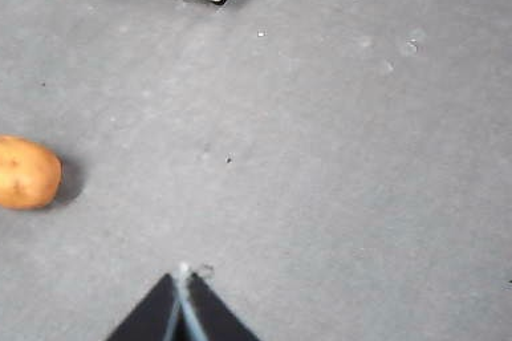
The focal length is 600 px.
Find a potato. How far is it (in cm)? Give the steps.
Position in the image: (11, 173)
Edge pixels: (0, 205), (20, 138)
Apparent size = sqrt((20 - 0)^2 + (205 - 138)^2) = 70 px
Real size ≈ 6.1 cm
Depth = focal length * real size / apparent size = 600 * 6.1 / 70 = 52.3 cm
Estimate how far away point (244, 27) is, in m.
0.627
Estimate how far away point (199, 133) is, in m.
0.566
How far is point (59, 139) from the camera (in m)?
0.580
